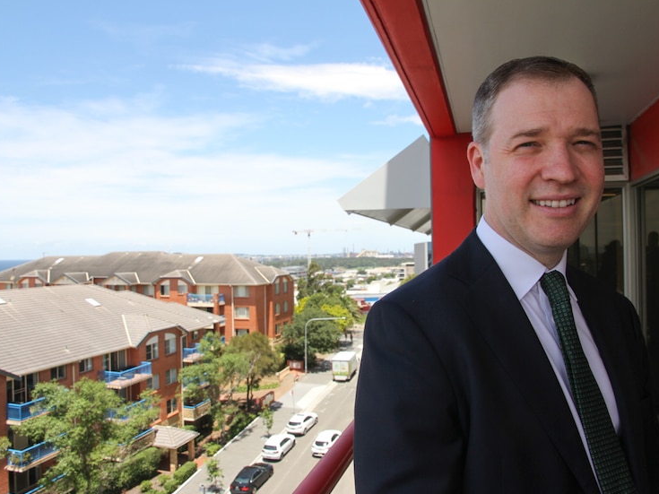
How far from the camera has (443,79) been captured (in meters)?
2.29

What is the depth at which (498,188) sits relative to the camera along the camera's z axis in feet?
2.52

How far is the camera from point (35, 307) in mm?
19154

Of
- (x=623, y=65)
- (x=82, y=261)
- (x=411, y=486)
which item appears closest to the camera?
(x=411, y=486)

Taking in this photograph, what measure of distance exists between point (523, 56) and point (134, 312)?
20890 mm

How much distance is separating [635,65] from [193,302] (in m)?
29.2

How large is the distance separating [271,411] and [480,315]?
22333mm

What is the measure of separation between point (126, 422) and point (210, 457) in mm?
4945

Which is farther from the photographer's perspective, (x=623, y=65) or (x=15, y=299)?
(x=15, y=299)

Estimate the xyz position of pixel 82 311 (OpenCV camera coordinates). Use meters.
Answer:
(-10.27, 2.68, 20.00)

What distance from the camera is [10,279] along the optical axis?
35.2m

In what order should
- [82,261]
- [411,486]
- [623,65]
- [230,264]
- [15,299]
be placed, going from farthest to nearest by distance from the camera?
[82,261] → [230,264] → [15,299] → [623,65] → [411,486]

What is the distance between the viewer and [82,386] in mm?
13793

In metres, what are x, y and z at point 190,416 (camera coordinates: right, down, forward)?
(-5.75, 7.01, 19.88)

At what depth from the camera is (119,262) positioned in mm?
35727

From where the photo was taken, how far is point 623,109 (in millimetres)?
2873

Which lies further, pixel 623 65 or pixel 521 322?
pixel 623 65

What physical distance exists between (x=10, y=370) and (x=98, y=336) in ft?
13.4

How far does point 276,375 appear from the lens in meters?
25.6

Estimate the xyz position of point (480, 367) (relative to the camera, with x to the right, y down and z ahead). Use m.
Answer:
(0.21, 0.16, 0.66)

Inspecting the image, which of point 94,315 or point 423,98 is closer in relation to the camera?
point 423,98

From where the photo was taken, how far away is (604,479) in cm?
68

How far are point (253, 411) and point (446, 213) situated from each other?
2074cm
